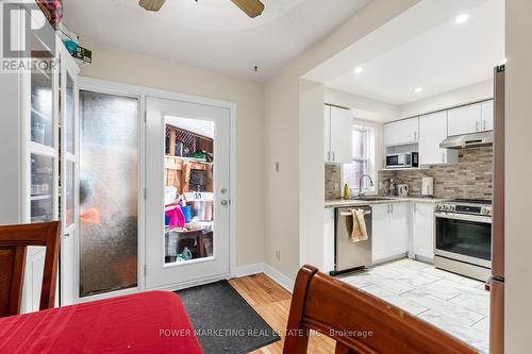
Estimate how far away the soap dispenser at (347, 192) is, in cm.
372.8
